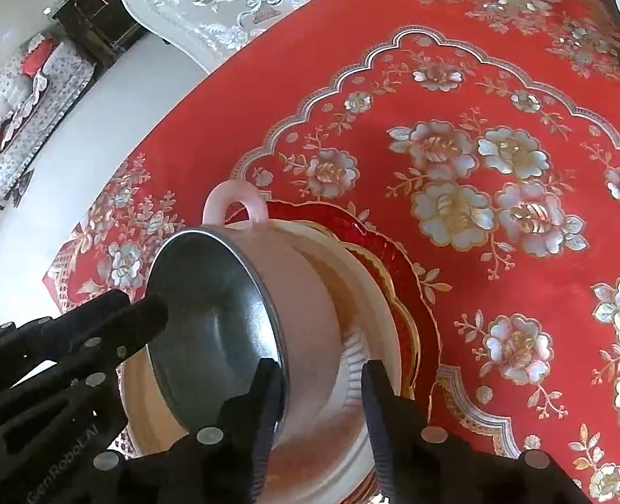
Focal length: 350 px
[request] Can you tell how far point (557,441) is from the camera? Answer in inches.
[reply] about 6.2 in
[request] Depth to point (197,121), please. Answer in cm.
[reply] about 37.5 cm
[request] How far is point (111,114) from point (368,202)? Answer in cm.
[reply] about 249.3 cm
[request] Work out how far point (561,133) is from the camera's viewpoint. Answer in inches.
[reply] about 9.0 in
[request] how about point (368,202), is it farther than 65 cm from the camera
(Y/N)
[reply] N
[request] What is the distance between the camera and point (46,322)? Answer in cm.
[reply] about 12.3 cm
